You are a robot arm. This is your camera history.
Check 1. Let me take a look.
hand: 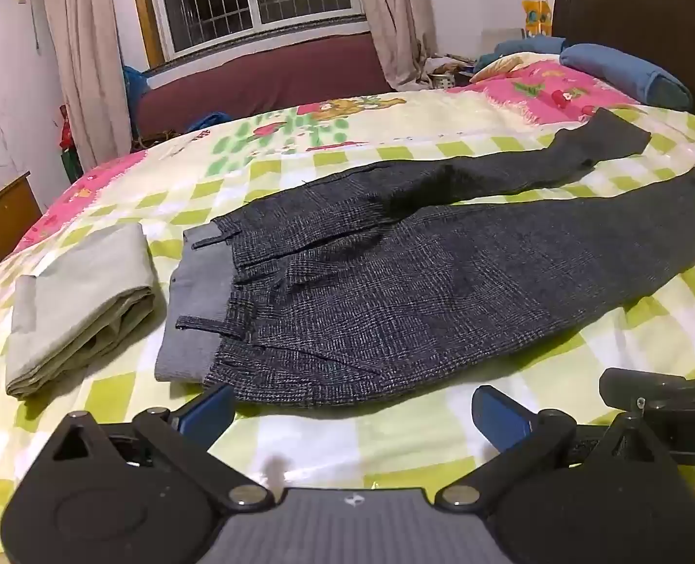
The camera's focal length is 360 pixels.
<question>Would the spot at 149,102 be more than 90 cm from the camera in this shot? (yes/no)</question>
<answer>yes</answer>
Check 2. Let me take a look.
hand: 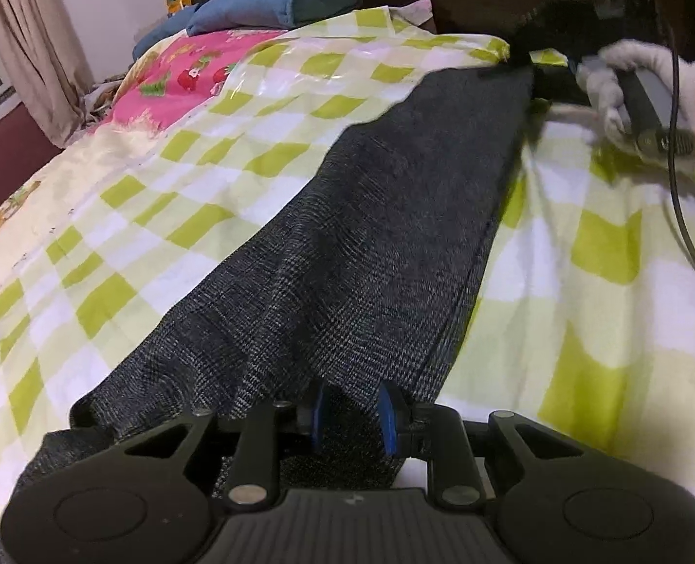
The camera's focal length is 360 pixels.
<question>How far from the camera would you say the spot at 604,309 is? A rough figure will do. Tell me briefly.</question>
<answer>16 cm from the camera.</answer>
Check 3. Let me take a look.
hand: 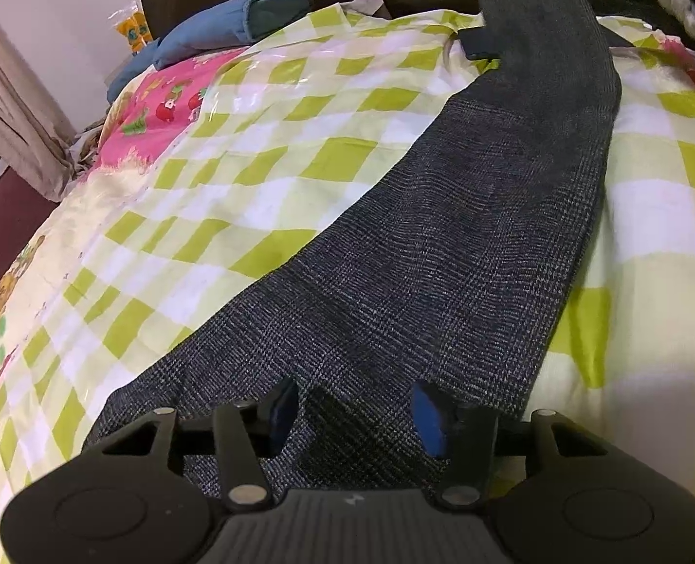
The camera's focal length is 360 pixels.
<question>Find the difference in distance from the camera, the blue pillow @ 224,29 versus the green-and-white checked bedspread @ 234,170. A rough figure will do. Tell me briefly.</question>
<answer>Around 12 cm, I think.</answer>
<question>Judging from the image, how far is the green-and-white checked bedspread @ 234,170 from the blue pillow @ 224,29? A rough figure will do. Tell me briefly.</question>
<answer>My estimate is 37 cm.</answer>
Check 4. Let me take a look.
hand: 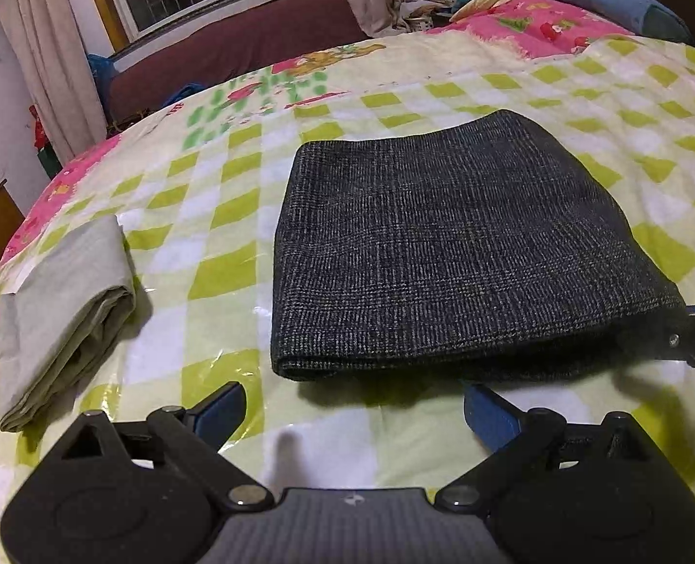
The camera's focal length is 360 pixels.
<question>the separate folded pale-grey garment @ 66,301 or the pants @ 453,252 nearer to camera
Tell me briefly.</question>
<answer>The pants are nearer.</answer>
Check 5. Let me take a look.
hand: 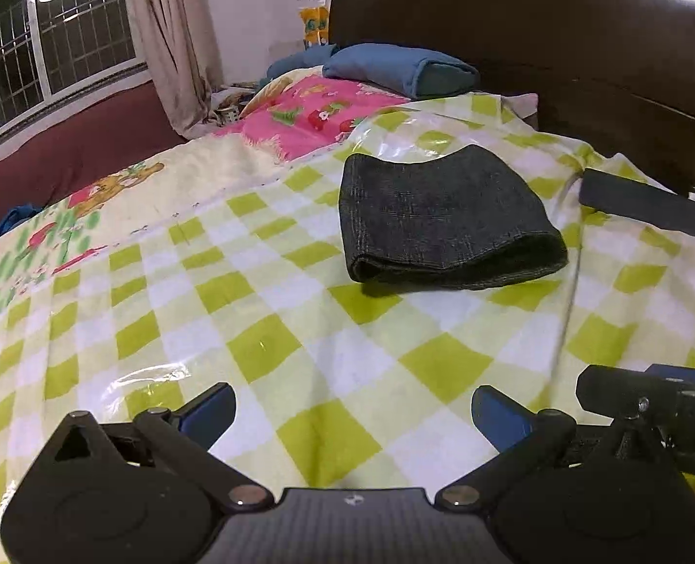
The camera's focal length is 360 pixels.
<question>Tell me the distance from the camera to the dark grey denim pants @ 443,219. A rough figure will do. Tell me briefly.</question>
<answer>Approximately 38 cm.</answer>
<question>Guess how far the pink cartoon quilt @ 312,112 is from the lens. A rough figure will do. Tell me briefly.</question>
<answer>Around 76 cm.</answer>
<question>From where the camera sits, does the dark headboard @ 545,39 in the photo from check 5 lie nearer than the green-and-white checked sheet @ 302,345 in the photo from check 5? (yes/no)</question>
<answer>no</answer>
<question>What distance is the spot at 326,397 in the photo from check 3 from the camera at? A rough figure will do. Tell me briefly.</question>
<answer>It's 15 cm away.</answer>
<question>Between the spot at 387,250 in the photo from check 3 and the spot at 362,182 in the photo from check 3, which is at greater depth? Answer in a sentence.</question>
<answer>I think the spot at 362,182 in the photo from check 3.</answer>
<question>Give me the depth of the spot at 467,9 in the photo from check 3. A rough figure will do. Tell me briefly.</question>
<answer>Roughly 53 cm.</answer>
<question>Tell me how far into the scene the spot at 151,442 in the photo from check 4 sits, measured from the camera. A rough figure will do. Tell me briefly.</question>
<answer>Maybe 8 cm.</answer>
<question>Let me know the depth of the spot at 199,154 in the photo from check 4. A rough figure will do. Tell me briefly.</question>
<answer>53 cm, roughly.</answer>
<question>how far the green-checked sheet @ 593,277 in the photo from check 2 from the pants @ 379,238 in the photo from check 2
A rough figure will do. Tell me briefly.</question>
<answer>The distance is about 13 cm.</answer>
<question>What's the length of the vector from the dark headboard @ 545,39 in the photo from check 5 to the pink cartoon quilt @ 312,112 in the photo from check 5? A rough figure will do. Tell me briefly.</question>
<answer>Looks like 56 cm.</answer>
